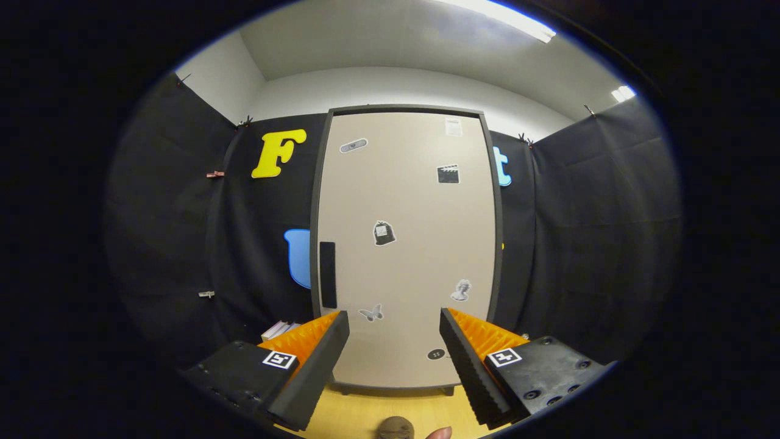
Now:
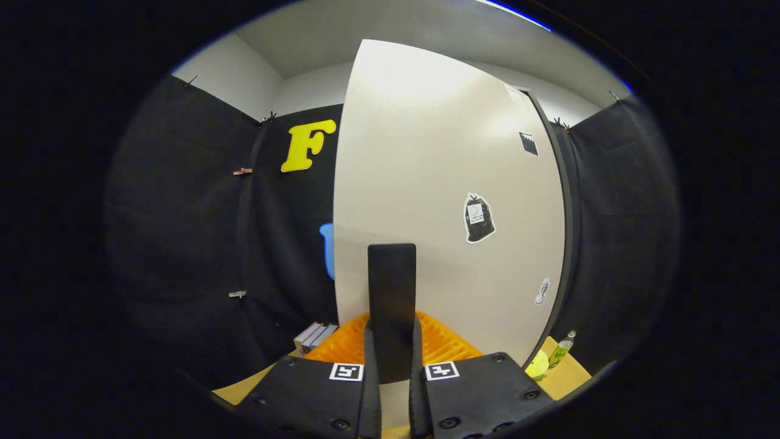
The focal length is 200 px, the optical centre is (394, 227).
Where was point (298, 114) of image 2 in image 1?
[272, 120]
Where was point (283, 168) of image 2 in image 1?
[253, 174]
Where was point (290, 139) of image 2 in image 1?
[262, 146]
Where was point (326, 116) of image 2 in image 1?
[298, 125]
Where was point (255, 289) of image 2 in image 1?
[223, 290]
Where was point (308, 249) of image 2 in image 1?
[273, 253]
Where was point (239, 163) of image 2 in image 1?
[212, 166]
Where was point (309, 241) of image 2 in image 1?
[274, 246]
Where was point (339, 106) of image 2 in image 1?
[312, 117]
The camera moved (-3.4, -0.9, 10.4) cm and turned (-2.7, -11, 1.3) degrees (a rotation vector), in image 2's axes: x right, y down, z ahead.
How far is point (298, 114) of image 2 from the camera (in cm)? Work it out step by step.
Match in image 1: (272, 120)
Lens distortion: too large to triangulate
Depth: about 83.0 cm
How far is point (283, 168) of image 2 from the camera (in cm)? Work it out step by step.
Match in image 1: (253, 174)
Lens distortion: too large to triangulate
Depth: about 83.6 cm
